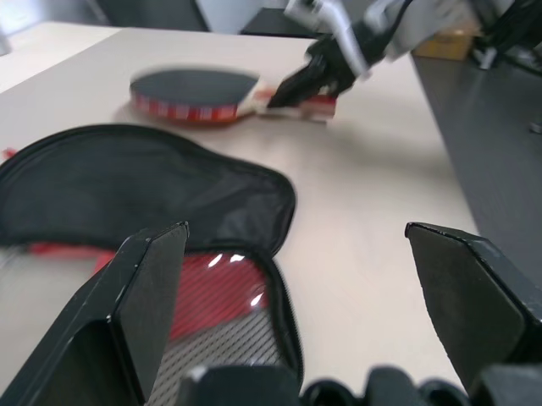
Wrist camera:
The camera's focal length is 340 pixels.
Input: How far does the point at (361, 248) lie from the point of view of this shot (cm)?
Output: 26.2cm
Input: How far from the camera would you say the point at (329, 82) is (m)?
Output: 0.363m
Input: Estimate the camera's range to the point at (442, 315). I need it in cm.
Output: 8.4cm
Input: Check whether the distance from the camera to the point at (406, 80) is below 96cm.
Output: yes
